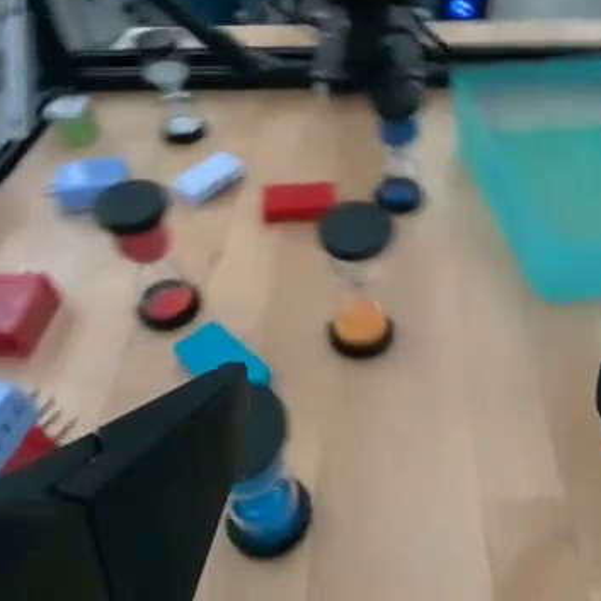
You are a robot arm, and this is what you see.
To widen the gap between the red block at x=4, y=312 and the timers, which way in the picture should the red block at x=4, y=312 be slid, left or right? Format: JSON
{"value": "left"}
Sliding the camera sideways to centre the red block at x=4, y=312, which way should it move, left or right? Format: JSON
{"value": "left"}
